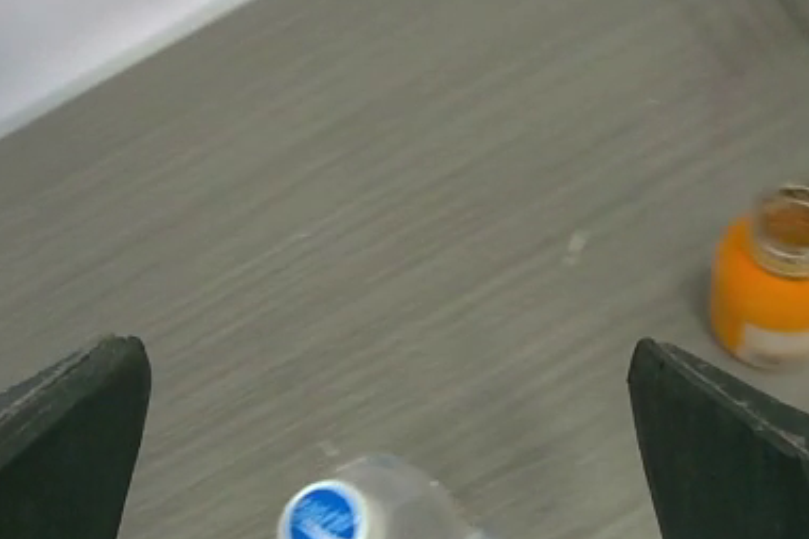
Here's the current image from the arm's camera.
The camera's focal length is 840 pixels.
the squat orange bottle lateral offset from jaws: 167 mm to the right
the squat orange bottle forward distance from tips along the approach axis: 138 mm
